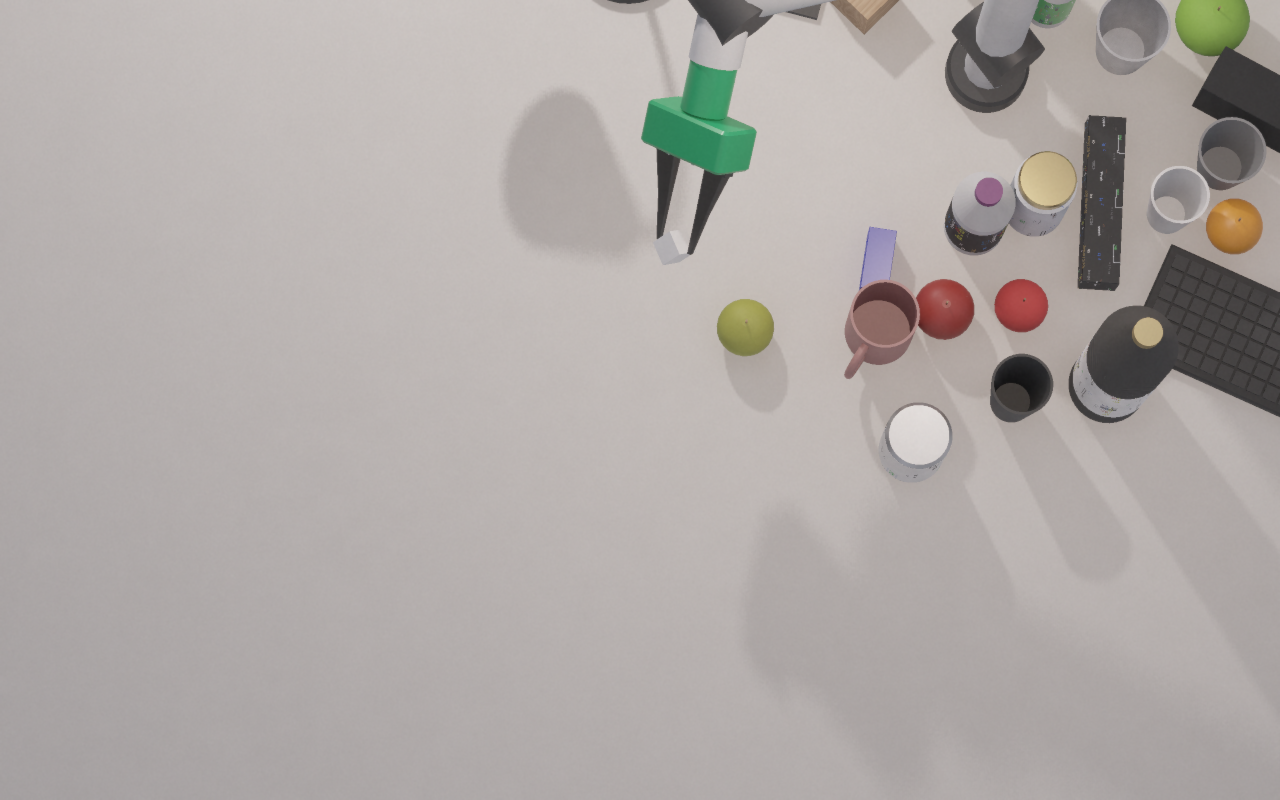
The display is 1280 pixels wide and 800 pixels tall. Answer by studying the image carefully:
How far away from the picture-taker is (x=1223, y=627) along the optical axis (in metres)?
3.746

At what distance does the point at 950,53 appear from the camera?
382.7 cm

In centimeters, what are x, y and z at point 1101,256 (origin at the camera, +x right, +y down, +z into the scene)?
(52.0, -16.2, 378.0)

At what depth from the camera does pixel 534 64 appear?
12.657ft

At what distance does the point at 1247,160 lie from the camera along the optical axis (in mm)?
3812

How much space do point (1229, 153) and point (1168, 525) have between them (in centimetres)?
43.6

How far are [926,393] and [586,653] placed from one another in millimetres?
483

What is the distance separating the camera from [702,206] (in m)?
3.526

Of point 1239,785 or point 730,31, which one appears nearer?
point 730,31

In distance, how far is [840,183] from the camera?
383.4cm

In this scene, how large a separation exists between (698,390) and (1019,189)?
42.6 cm

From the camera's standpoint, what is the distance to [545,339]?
3.802 m

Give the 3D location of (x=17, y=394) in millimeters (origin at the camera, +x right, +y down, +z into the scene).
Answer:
(-703, -6, 3790)

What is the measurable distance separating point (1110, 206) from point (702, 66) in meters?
0.577

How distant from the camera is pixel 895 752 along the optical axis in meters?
3.722

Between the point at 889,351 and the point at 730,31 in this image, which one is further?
the point at 889,351

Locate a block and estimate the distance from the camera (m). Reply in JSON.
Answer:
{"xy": [878, 255], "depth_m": 3.779}
